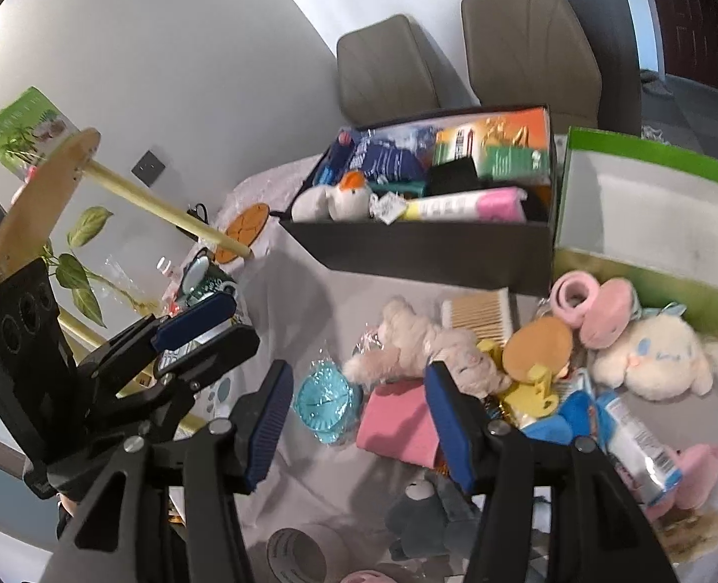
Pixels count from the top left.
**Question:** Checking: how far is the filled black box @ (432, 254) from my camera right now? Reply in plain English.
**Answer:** In camera coordinates, the filled black box @ (432, 254) has a depth of 30.3 centimetres.

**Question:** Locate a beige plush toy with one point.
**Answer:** (422, 344)

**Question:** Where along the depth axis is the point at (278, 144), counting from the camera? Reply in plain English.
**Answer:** From the look of it, the point at (278, 144) is 104.2 centimetres from the camera.

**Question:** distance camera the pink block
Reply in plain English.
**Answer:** The camera sees the pink block at a depth of 26.7 centimetres.

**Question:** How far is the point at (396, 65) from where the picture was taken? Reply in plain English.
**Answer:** In camera coordinates, the point at (396, 65) has a depth of 94.0 centimetres.

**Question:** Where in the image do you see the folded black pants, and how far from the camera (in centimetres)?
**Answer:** I can't see the folded black pants here.

